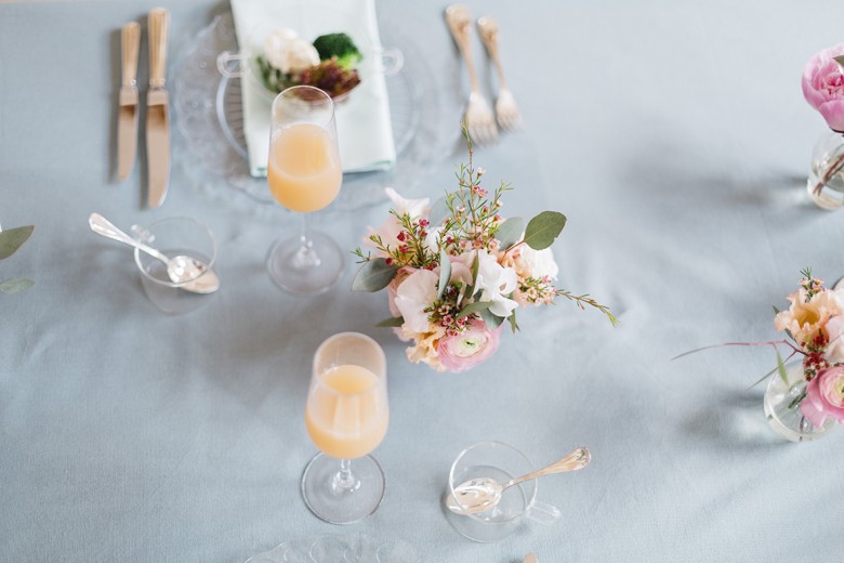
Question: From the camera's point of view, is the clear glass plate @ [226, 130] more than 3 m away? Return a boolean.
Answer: False

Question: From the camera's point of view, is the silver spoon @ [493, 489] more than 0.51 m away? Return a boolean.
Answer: True

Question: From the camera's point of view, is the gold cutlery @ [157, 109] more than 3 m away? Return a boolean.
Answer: False

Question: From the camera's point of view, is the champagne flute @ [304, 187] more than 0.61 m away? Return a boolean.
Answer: True

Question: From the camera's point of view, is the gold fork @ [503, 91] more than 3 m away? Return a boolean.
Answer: False

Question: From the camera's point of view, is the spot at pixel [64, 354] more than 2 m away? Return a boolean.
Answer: False

